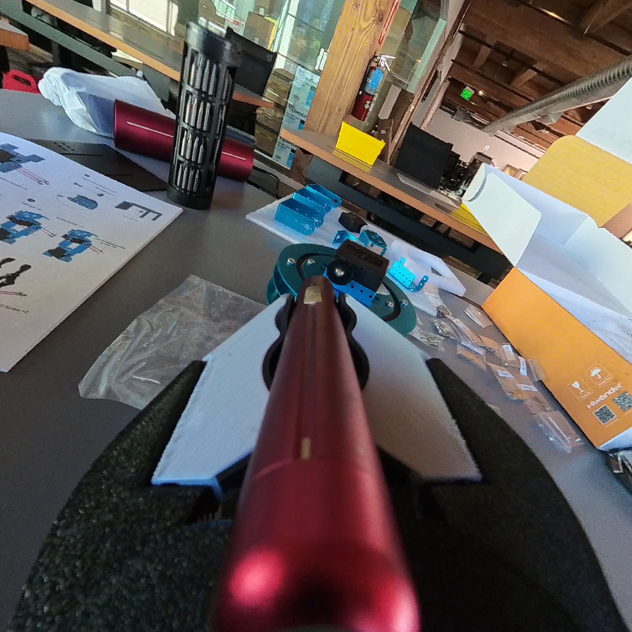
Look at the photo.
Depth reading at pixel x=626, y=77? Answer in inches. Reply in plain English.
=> Pixel x=626, y=77 sits 154.6 inches from the camera.
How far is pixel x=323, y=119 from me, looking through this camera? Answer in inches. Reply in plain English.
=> The image puts pixel x=323, y=119 at a depth of 94.9 inches.
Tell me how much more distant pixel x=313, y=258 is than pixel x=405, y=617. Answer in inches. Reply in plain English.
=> Behind pixel x=405, y=617, at a greater camera distance, sits pixel x=313, y=258, by 8.7 inches.
